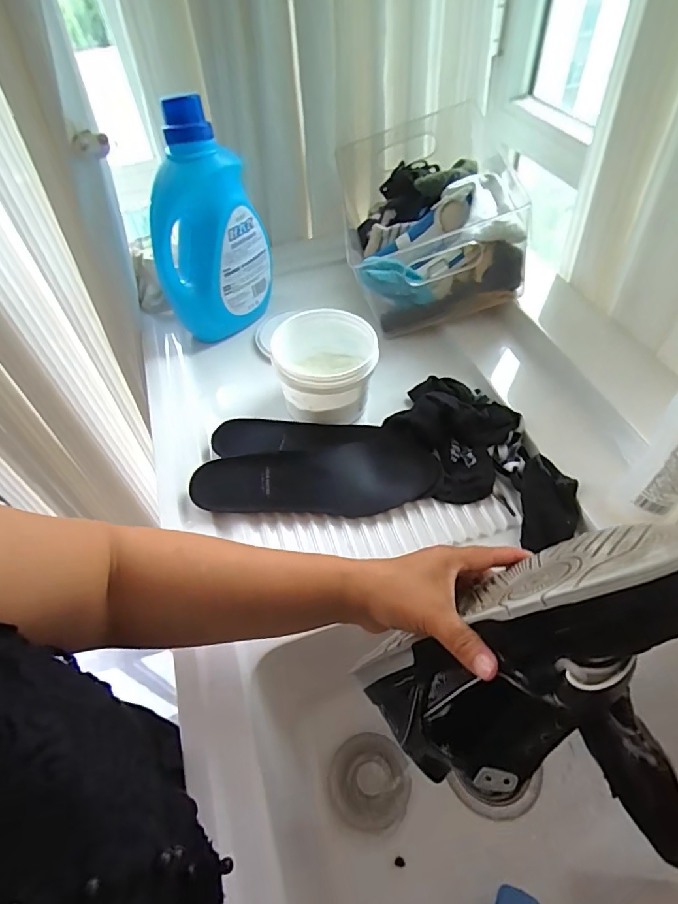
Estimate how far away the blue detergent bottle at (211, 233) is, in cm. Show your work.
Edge pixels: (162, 99), (244, 328)
Physical size: about 33.3 cm
Size in the image = sqrt((244 - 162)^2 + (328 - 99)^2) = 243 px
Focal length: about 490 px
Distance from the camera = focal length * physical size / size in the image = 490 * 33.3 / 243 = 67.1 cm
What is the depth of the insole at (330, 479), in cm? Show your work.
Edge pixels: (194, 504), (435, 458)
Physical size: about 28.0 cm
Size in the image = sqrt((435 - 194)^2 + (504 - 458)^2) = 245 px
Distance from the camera = focal length * physical size / size in the image = 490 * 28.0 / 245 = 56.0 cm
